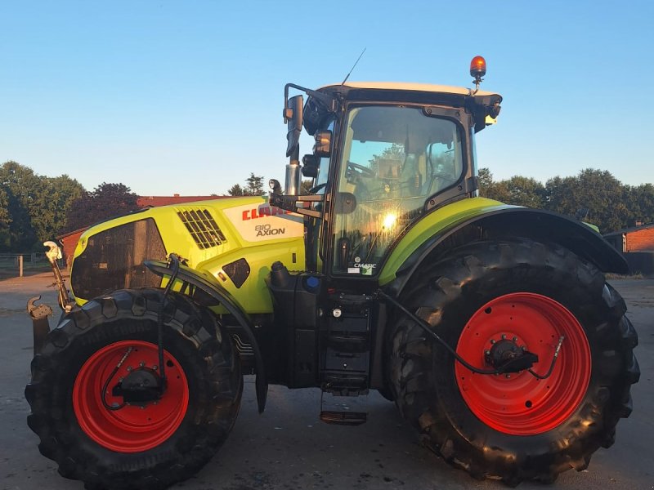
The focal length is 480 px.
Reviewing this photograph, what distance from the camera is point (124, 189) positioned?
153ft

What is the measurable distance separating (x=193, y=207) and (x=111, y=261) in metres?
0.73

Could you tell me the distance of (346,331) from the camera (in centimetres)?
337

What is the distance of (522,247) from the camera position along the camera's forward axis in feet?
10.3

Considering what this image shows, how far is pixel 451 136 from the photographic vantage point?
373 centimetres

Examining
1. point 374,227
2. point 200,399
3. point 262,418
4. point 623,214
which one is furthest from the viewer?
point 623,214

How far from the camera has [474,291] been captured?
10.1 ft

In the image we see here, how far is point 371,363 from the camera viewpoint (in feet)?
11.0

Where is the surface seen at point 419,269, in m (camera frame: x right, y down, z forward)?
(0.64, 0.17, 3.32)

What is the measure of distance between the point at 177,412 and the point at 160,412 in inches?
5.3

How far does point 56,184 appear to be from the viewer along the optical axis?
6097 centimetres

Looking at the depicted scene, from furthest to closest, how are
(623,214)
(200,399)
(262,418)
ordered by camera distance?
(623,214) → (262,418) → (200,399)

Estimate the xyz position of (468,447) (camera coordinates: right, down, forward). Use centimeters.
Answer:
(88, 126, 301)

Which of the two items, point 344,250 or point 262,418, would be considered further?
point 262,418

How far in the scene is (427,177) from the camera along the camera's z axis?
12.1 ft

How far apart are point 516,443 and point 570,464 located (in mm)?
380

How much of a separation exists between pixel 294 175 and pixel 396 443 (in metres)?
2.20

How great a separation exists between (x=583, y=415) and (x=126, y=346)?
3004mm

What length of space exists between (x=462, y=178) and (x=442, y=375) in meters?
1.51

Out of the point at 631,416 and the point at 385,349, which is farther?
the point at 631,416

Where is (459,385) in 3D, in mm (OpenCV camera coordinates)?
(858, 911, 3150)

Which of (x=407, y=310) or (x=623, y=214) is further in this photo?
(x=623, y=214)

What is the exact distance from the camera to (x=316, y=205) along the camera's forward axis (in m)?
3.65
